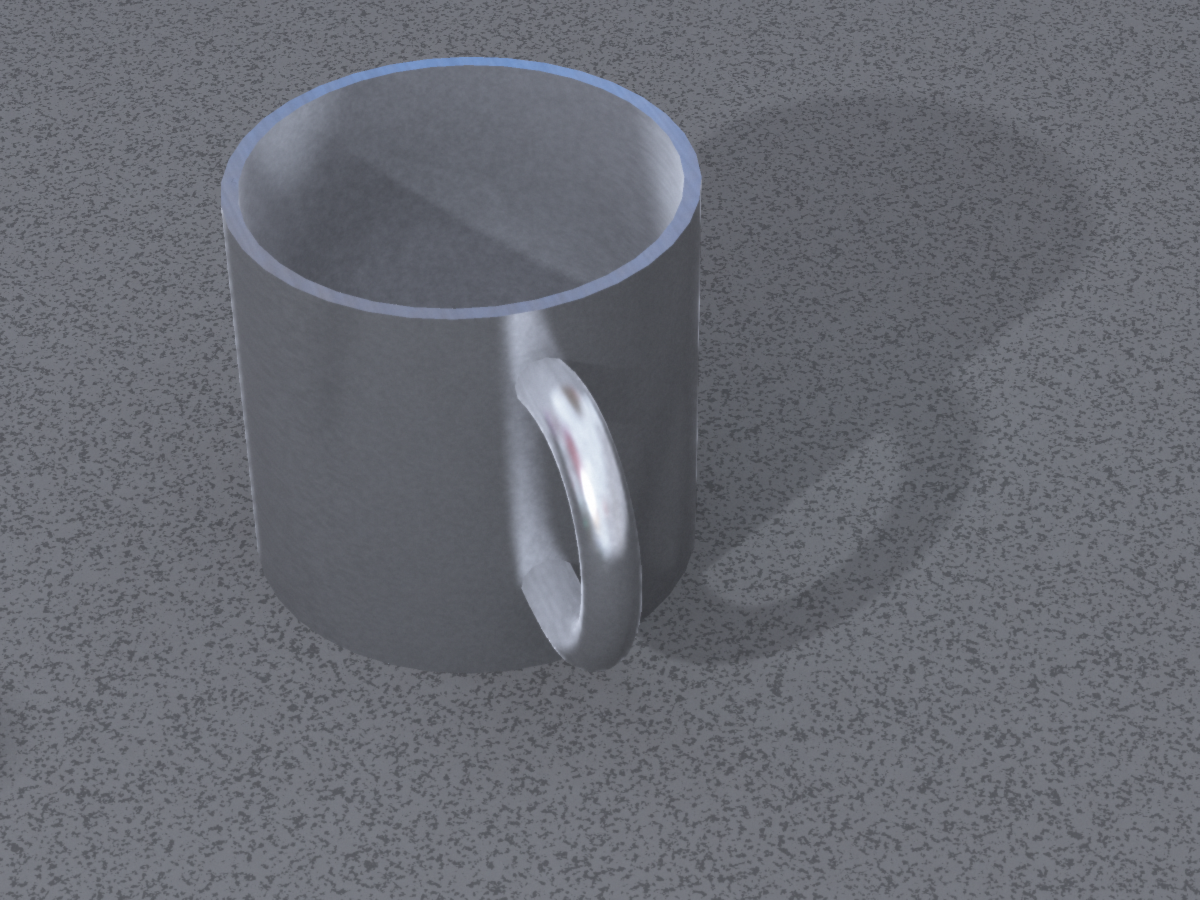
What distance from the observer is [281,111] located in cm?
52.4

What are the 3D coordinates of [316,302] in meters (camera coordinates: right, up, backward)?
(-0.047, 0.024, -0.479)

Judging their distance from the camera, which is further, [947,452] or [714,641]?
[947,452]

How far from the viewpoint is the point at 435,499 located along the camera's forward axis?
49.7 cm

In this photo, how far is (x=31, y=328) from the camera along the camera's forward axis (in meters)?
0.606

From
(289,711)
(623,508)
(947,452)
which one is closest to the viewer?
(623,508)

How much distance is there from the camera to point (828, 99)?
67.5cm

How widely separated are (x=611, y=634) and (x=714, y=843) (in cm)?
4.2

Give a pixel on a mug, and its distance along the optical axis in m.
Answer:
(469,403), 0.484 m

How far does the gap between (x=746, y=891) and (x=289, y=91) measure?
0.273 meters

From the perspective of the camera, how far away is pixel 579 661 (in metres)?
0.486

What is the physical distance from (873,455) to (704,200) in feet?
0.316

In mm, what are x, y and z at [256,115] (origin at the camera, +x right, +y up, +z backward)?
(-80, 77, -672)

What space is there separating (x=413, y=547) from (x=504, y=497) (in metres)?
0.020

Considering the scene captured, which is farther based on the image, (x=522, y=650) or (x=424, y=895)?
(x=522, y=650)

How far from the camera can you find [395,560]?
50.7 cm

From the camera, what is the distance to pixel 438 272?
0.564 metres

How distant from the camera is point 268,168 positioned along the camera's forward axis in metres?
0.522
